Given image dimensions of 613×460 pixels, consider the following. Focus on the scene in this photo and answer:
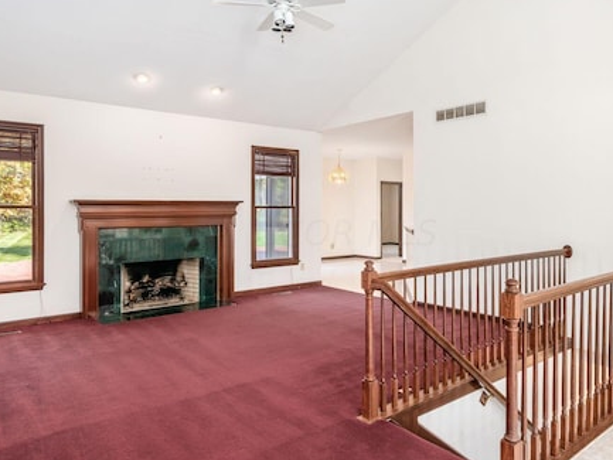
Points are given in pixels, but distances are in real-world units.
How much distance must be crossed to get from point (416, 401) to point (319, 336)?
1926mm

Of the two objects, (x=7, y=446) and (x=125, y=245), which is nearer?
(x=7, y=446)

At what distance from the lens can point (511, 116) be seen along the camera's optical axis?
512 centimetres

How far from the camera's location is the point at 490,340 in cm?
423

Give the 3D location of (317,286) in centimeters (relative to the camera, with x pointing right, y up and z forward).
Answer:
(22, -99, 824)

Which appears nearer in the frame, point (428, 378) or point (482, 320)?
point (428, 378)

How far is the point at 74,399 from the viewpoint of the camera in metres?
3.58

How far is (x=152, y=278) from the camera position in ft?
22.3

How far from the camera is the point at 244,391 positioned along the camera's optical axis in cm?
363

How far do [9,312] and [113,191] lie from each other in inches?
71.8

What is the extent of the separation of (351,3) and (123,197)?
3.78 meters

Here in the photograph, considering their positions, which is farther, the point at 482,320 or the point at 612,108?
the point at 482,320

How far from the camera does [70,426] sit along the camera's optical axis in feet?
10.3

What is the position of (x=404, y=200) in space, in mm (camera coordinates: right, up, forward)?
(2303, 696, 10901)

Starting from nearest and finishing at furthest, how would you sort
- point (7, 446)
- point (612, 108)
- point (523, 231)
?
point (7, 446) < point (612, 108) < point (523, 231)

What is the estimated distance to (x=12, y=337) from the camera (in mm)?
5347

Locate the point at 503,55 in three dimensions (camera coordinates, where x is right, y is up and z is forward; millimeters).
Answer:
(2231, 1970, 5183)

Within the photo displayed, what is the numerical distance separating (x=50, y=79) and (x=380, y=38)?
3888 millimetres

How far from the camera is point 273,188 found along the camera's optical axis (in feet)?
26.0

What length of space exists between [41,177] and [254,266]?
123 inches

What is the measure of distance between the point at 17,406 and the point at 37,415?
26cm

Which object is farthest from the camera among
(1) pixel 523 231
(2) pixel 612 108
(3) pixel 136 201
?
(3) pixel 136 201

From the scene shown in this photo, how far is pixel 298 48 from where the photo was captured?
18.9 ft
